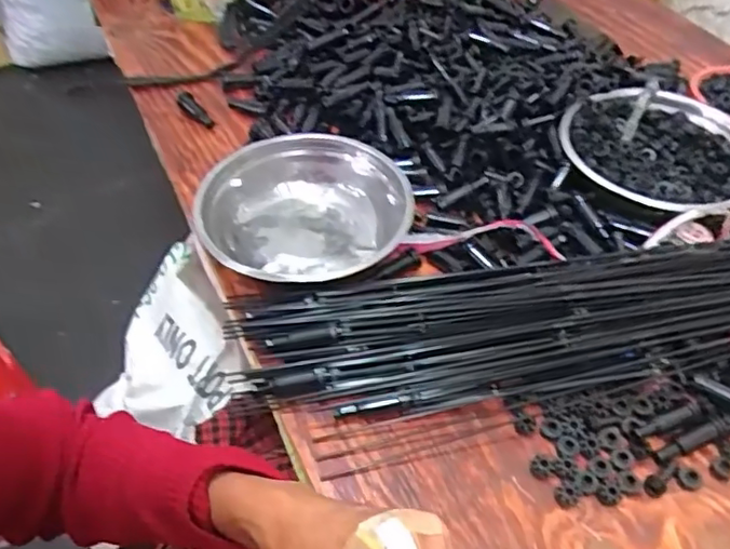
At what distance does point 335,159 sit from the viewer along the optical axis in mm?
778

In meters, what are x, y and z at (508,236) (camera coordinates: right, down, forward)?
(0.157, -0.042, 0.720)

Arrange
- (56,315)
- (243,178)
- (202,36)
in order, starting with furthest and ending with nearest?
(56,315)
(202,36)
(243,178)

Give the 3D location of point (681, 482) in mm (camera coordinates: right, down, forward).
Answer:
(266, 175, 552)

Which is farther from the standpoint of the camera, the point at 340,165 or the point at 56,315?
the point at 56,315

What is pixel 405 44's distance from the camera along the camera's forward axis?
3.087 ft

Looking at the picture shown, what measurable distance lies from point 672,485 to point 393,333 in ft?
0.881

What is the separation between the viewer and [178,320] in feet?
3.605

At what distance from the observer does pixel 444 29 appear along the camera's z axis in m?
0.966

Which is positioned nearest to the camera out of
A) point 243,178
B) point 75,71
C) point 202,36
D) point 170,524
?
point 170,524

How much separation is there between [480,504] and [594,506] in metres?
0.094

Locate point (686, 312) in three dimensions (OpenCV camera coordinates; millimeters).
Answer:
(305, 36, 625)

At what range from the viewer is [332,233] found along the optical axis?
0.761 meters

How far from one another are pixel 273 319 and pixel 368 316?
0.295 feet

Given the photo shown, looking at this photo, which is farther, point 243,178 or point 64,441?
point 243,178

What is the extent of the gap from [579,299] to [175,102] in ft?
2.025

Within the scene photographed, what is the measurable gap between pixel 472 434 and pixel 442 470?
0.043 metres

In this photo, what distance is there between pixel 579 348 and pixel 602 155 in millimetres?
279

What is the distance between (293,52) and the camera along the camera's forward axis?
101.0cm

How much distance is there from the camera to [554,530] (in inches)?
20.74

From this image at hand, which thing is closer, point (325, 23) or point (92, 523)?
point (92, 523)

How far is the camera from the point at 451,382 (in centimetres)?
59.9

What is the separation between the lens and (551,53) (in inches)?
37.49
